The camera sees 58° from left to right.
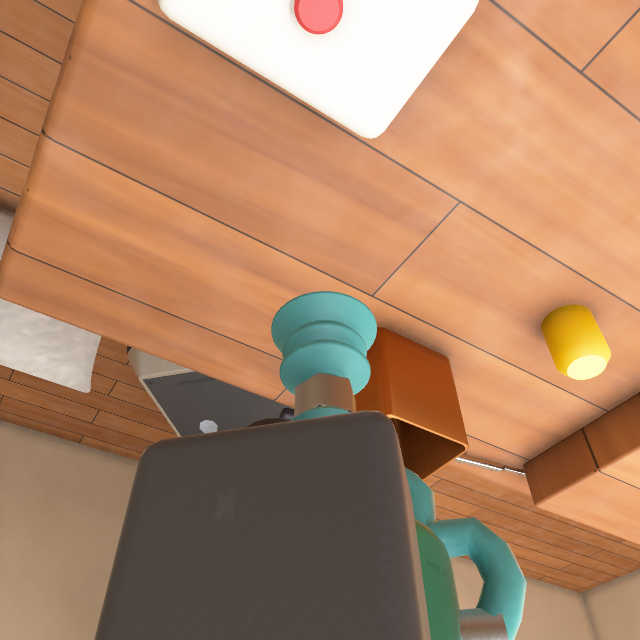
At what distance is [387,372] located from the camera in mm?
426

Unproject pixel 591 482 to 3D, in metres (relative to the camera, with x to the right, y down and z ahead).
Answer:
(0.256, 0.153, 0.540)

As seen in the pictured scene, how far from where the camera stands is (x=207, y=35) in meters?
0.270

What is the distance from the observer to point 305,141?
35.1 centimetres

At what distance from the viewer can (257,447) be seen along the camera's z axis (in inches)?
2.58

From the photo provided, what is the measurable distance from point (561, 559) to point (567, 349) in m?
2.452

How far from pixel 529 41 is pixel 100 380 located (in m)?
1.539

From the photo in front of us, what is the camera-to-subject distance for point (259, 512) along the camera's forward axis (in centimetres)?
6.0

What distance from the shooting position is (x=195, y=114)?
33.9cm

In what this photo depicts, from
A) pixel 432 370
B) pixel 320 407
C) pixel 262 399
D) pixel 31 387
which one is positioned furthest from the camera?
pixel 31 387

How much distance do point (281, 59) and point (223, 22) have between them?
0.031 metres

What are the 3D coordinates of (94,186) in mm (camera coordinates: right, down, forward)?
(-147, -87, 372)

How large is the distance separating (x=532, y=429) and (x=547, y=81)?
1.150ft

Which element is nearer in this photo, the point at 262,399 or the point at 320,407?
the point at 320,407

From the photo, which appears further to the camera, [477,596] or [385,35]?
[477,596]

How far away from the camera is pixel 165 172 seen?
366 millimetres

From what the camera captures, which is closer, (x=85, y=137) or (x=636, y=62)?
(x=636, y=62)

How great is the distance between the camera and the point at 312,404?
0.113 m

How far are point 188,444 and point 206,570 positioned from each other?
0.016m

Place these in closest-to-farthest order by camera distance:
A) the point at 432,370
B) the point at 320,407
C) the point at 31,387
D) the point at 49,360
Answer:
the point at 320,407 < the point at 432,370 < the point at 49,360 < the point at 31,387

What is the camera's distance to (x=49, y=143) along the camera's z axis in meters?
0.352

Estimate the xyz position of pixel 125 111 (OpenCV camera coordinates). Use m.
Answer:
(-0.115, -0.123, 0.338)

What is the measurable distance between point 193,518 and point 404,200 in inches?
13.50
